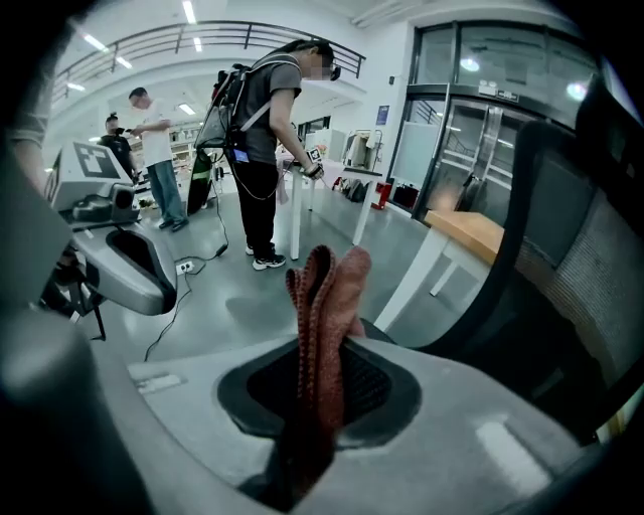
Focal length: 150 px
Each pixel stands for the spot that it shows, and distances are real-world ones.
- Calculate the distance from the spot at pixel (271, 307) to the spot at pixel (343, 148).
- ~4.1 m
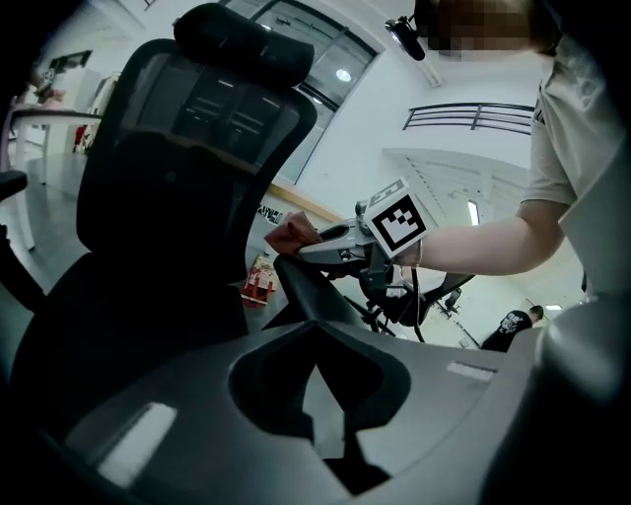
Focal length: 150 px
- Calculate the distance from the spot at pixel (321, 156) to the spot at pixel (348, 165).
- ~0.6 m
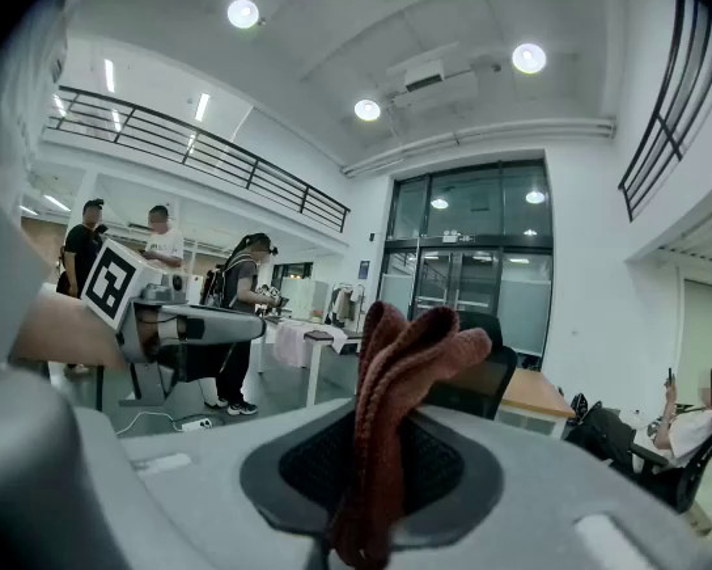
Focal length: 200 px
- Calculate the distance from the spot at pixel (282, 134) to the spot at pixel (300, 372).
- ~4.7 m
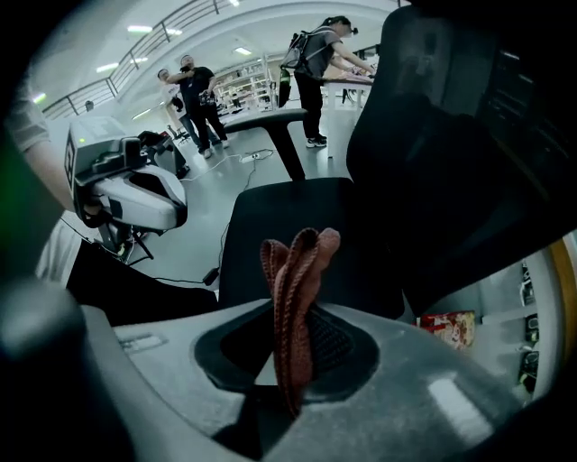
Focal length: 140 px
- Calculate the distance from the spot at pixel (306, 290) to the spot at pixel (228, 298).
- ~0.3 m
